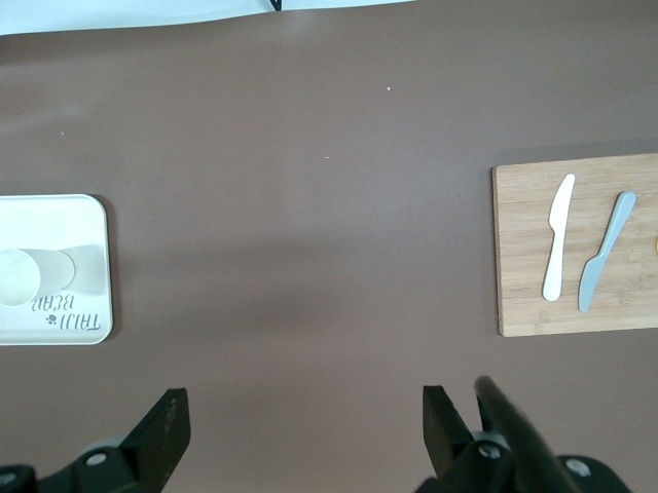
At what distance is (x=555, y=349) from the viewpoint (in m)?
0.567

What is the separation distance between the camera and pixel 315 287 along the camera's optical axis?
57.3cm

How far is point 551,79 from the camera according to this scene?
1.766 ft

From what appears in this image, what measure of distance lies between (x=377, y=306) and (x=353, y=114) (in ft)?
0.896

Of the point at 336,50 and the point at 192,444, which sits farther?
the point at 192,444

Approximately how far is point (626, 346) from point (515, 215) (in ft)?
0.828

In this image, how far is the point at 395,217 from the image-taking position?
56.1 cm

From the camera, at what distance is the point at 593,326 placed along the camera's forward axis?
0.552 metres

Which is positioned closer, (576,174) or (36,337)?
(576,174)

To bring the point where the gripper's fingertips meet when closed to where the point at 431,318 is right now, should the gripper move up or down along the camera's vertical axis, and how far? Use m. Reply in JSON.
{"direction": "down", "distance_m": 0.042}

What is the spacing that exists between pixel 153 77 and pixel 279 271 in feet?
1.074

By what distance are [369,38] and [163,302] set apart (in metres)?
0.476

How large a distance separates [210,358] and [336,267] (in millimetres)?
232

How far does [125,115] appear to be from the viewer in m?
0.564

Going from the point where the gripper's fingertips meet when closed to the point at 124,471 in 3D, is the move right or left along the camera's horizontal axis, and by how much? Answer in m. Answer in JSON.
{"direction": "left", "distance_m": 0.041}

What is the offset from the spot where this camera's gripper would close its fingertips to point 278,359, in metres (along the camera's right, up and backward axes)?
(-0.067, -0.105, -0.420)

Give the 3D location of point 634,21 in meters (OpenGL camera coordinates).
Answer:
(0.405, 0.304, -0.529)

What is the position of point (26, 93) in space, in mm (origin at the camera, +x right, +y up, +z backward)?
(-438, 222, -566)

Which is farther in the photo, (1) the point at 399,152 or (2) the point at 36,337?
(2) the point at 36,337

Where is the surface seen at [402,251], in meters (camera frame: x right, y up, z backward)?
(0.101, -0.004, -0.564)

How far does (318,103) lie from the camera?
0.553 metres

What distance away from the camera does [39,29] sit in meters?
0.560

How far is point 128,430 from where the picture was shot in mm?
602

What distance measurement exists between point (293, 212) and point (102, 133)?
299 millimetres

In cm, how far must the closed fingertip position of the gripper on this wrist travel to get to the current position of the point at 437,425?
5.9
